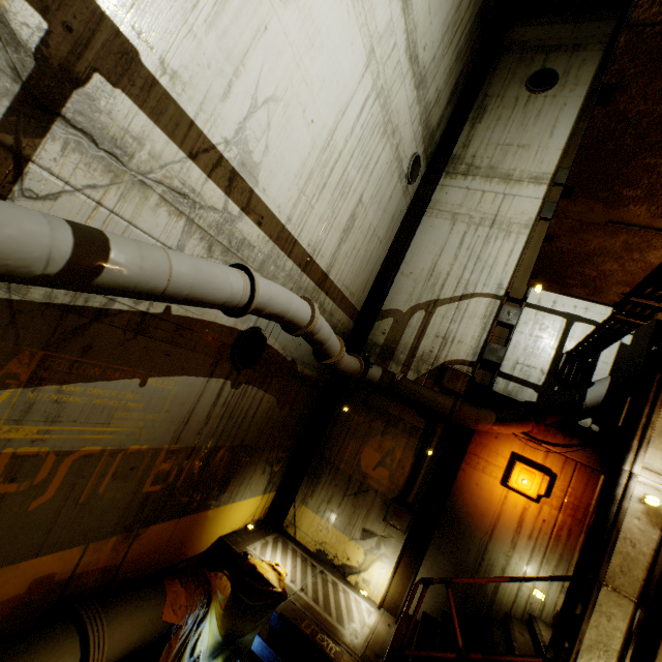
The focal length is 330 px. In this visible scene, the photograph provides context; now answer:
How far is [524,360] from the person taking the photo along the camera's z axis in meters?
7.87

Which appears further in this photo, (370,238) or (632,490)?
(370,238)

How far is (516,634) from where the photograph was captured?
598 cm

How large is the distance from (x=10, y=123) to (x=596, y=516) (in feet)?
27.0

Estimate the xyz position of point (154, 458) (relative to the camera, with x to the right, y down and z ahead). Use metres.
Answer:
(-2.68, 1.94, 5.03)

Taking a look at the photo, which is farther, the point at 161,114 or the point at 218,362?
the point at 218,362

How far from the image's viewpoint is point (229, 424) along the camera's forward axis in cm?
627

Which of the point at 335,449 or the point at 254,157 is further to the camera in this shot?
the point at 335,449

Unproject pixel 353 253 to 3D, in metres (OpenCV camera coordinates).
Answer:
(0.54, -1.89, 8.10)

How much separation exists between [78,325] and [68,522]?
2660 mm

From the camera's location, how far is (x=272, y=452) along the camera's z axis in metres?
8.06

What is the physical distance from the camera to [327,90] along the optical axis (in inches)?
215

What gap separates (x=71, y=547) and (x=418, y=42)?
36.4ft

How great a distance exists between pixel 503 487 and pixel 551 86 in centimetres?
1106

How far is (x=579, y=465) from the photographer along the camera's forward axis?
6934 millimetres

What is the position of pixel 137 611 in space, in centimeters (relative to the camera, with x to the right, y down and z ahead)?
(-250, 362, 426)

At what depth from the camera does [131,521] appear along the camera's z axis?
5.07 m

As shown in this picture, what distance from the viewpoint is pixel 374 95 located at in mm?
6637

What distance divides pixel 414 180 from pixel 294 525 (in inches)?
399

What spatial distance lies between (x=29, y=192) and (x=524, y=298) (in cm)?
899

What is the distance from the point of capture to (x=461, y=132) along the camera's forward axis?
10.3m

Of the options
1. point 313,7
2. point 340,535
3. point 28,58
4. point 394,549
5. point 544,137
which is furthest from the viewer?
point 544,137

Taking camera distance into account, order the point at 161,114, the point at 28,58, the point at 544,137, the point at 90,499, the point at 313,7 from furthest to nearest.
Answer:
the point at 544,137, the point at 313,7, the point at 90,499, the point at 161,114, the point at 28,58
